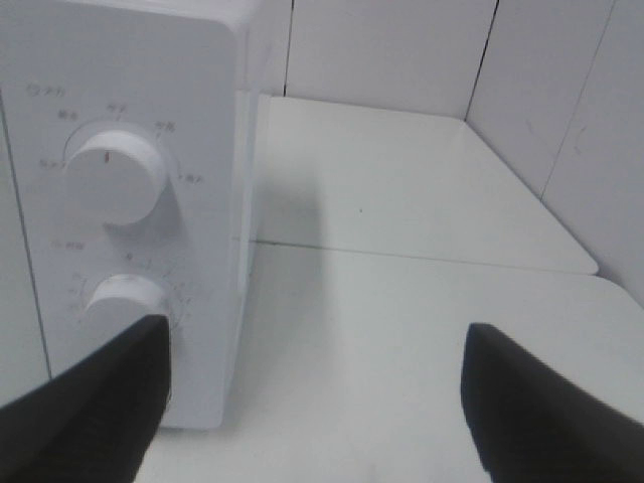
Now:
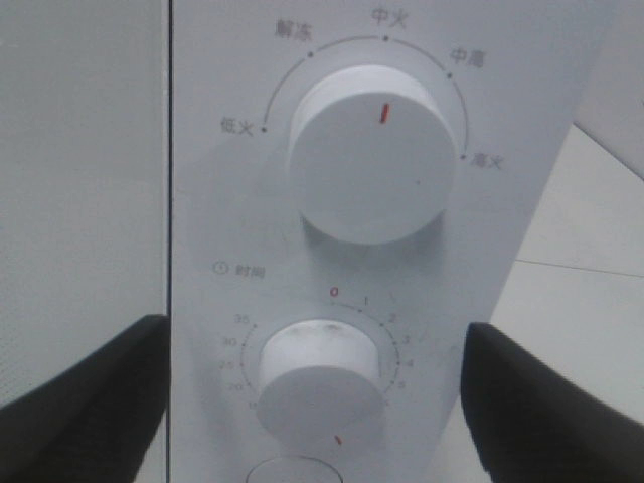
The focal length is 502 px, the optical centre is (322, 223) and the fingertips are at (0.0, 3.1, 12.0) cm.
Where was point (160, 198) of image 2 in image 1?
[14, 205]
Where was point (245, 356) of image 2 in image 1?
[83, 300]
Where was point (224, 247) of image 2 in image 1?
[56, 232]
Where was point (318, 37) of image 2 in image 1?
[81, 118]
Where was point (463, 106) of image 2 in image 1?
[170, 150]
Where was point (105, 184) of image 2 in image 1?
out of view
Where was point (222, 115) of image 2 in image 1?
[40, 158]
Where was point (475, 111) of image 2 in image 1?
[178, 152]
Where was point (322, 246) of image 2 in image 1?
[112, 229]
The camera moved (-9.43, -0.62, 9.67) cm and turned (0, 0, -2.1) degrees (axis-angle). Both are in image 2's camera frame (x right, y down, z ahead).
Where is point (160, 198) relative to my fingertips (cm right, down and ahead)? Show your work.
Same point in image 1: (14, 205)
Lens distortion: small
Without the rotation = (14, 205) rotated by (0, 0, 2.1) degrees = (15, 194)
Disparity in x = 15 − 160 = -145 px
Pixels from centre = 15 − 322 = -307 px
Depth = (focal length × move right − pixels from centre × move ahead) / disparity = (502 × (-9.43) − (-307) × 9.67) / (-145) = (-4733.86 − (-2968.69)) / (-145) = -1765.17 / (-145) = 12.2 cm
Right of the camera = (x − centre x) × depth / focal length = (160 − 322) × 12.2 / 502 = -3.9 cm
Down from the camera = (y − centre y) × depth / focal length = (198 − 223) × 12.2 / 502 = -0.6 cm
From the fingertips = (right, down, depth) − fingertips = (-3.9, -0.6, 12.2) − (0.0, 3.1, 12.0) = (-3.9, -3.7, 0.2) cm
Is that point where the fingertips would close? no
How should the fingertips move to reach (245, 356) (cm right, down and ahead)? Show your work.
Same point in image 1: (83, 300)
Lens distortion: small
Without the rotation = (83, 300) rotated by (0, 0, 2.1) degrees = (80, 291)
Disparity in x = 80 − 245 = -165 px
Pixels from centre = 80 − 322 = -242 px
Depth = (focal length × move right − pixels from centre × move ahead) / disparity = (502 × (-9.43) − (-242) × 9.67) / (-165) = (-4733.86 − (-2340.14)) / (-165) = -2393.72 / (-165) = 14.5 cm
Right of the camera = (x − centre x) × depth / focal length = (245 − 322) × 14.5 / 502 = -2.2 cm
Down from the camera = (y − centre y) × depth / focal length = (356 − 223) × 14.5 / 502 = 3.8 cm
From the fingertips = (right, down, depth) − fingertips = (-2.2, 3.8, 14.5) − (0.0, 3.1, 12.0) = (-2.2, 0.7, 2.5) cm
Is that point where the fingertips would close? no
